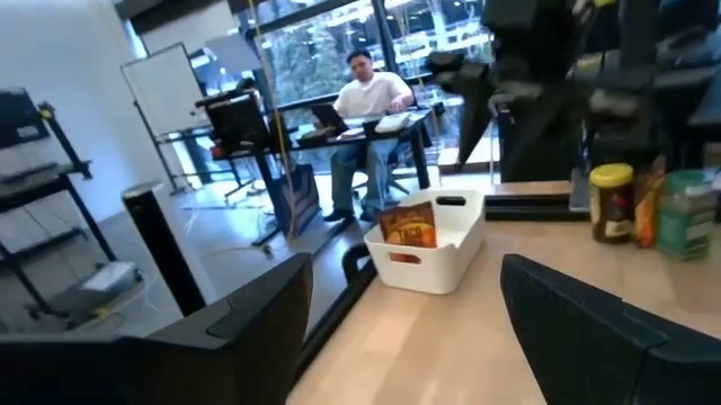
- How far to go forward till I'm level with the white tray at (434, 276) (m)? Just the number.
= 0.345
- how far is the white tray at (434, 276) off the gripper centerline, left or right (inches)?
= right: 3.4
